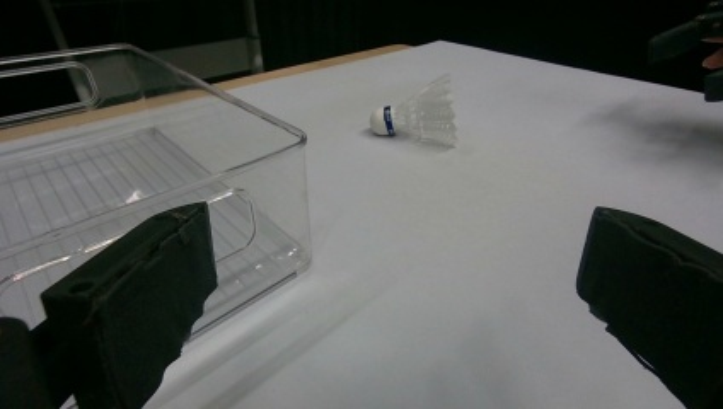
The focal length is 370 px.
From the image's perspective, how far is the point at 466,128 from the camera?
372 mm

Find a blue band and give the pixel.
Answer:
(387,120)

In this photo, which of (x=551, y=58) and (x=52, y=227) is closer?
(x=52, y=227)

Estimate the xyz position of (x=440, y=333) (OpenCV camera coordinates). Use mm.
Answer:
(38, 62, 178)

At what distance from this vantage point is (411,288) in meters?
0.201

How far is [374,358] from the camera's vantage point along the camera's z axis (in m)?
0.167

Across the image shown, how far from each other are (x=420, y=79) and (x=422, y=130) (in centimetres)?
18.0

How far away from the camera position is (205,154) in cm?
27.4

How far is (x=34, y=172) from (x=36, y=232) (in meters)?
0.083

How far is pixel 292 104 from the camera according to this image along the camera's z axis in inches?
16.15

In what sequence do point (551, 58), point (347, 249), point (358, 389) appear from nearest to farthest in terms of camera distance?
point (358, 389) → point (347, 249) → point (551, 58)

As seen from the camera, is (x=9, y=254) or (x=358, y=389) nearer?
(x=9, y=254)

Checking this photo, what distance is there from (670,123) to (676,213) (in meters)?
0.202

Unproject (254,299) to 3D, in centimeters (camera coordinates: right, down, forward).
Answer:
(-5.5, 4.8, 19.0)

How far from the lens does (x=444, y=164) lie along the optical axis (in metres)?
0.313

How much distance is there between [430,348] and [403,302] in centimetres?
2.9

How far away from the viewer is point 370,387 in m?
0.155

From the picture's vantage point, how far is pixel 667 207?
0.272 metres
